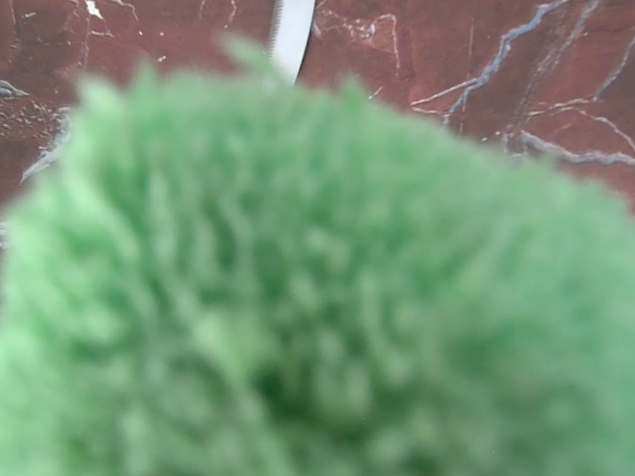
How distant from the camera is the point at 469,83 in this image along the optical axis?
18.1 centimetres

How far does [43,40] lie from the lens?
0.18 m

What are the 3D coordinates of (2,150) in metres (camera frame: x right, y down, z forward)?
(-0.146, -0.038, 0.192)

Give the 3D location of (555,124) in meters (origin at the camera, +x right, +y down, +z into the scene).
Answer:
(0.089, -0.040, 0.183)

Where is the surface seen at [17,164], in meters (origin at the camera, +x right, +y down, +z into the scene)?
(-0.140, -0.032, 0.193)

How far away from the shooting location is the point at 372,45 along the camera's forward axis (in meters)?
0.18

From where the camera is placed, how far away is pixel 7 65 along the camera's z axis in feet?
0.61

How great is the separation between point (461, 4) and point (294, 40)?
0.208ft

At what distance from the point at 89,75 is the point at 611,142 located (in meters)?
0.21

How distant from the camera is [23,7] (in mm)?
180

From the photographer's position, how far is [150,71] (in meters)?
0.18

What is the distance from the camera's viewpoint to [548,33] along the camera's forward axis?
0.18m

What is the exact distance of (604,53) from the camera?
17.8 cm

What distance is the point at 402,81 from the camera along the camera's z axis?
18.2cm

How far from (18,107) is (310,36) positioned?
13.3 cm

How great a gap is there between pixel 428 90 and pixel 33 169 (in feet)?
0.58
